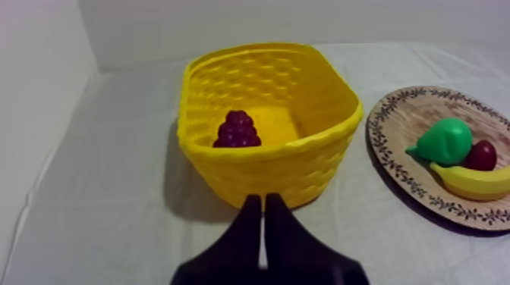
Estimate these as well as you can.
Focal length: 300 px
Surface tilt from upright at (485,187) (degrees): 35
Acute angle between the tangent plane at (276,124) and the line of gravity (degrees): 89
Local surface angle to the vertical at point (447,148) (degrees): 17
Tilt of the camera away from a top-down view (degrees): 48
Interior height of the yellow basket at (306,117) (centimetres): 11.3
